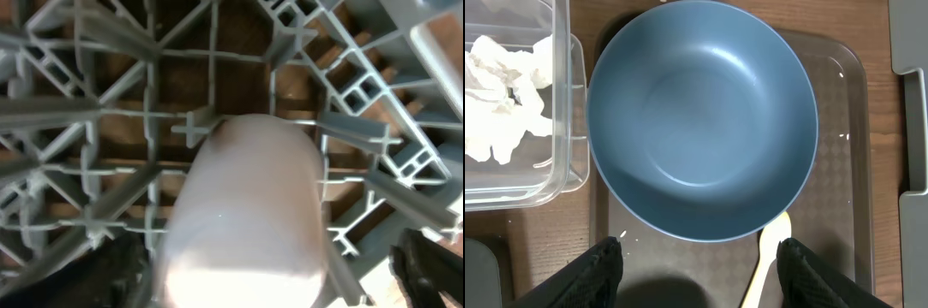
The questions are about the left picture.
How do I reposition the tool tip sideways and up or down so it's aimed at the dishwasher rack at (93, 102)?
Answer: Left: 10.3 cm / up: 2.9 cm
What is the depth gap between the gripper fingertips and the dishwasher rack at (93, 102), along the approach direction only?
Answer: 9.3 cm
